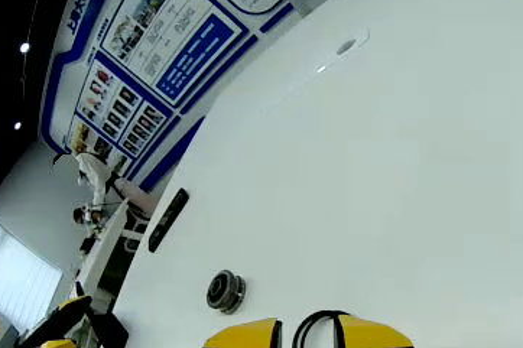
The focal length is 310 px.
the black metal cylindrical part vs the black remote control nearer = black metal cylindrical part
